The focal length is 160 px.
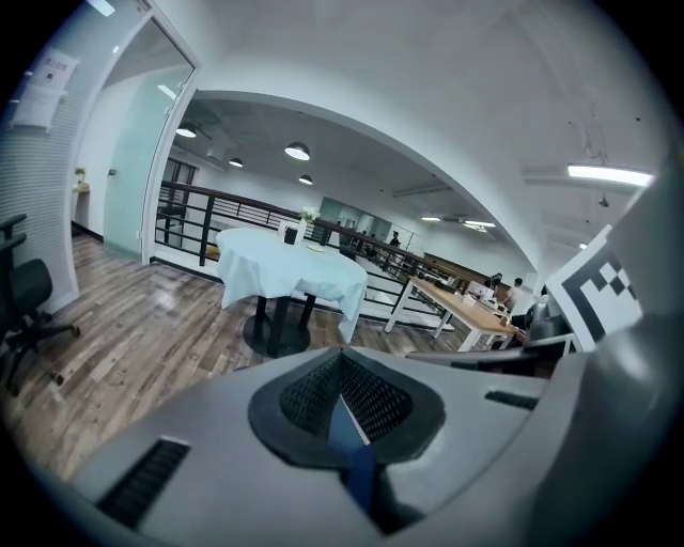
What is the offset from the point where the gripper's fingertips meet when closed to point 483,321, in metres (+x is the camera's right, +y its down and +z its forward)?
(1.115, 0.336, 0.871)

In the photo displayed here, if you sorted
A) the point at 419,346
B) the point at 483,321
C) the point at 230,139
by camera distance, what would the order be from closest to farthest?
1. the point at 483,321
2. the point at 419,346
3. the point at 230,139

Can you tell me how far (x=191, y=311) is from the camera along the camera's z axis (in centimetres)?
104.6

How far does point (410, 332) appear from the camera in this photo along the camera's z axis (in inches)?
82.30

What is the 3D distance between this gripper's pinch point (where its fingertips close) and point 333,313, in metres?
1.860

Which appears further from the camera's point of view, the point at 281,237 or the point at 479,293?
the point at 479,293

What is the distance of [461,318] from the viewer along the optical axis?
41.36 inches

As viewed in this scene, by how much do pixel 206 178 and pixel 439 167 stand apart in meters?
6.823

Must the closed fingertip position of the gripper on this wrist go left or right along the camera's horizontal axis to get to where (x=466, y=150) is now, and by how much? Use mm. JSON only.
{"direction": "right", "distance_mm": 1818}

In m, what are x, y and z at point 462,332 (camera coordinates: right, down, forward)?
(2.488, 1.252, 2.695)

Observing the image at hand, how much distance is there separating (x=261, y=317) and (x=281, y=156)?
5812 mm

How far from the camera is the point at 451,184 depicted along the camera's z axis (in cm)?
184.8

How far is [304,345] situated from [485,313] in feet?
5.804

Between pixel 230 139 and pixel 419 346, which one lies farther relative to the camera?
pixel 230 139

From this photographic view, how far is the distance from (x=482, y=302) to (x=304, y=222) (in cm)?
317.5

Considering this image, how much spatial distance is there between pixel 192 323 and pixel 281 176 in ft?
18.674

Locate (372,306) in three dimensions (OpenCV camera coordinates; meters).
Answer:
(0.475, 0.505, 2.277)

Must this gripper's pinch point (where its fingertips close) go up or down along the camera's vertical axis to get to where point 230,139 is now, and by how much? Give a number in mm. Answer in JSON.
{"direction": "up", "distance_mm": 3868}

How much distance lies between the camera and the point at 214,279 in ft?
5.141

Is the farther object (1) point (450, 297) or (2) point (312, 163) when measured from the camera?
(2) point (312, 163)

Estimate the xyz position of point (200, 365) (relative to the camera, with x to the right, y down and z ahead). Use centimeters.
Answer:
(-84.5, 57.6, 71.1)

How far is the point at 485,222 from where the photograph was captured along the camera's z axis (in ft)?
14.351

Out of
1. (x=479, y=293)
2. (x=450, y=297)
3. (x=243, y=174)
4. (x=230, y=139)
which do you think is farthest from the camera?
(x=243, y=174)

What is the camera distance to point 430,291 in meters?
1.441

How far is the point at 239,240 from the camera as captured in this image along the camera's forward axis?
780mm

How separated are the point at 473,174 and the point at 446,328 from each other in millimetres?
2588

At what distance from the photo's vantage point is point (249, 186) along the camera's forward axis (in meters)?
4.925
